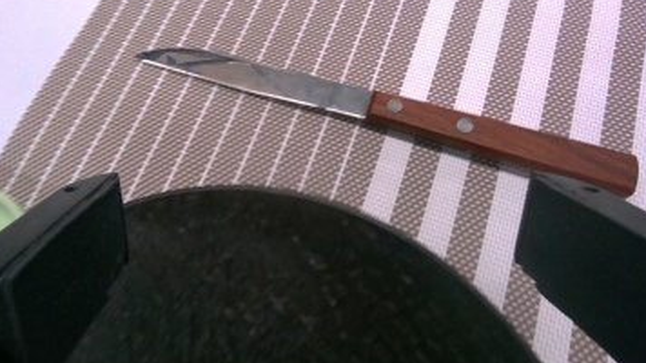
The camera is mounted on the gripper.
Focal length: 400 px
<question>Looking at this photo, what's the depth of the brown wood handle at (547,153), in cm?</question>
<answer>Its depth is about 14.2 cm.</answer>
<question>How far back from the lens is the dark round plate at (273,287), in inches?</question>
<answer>5.0 in or so.</answer>
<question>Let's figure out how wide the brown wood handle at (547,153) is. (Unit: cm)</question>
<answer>My estimate is 1.4 cm.</answer>
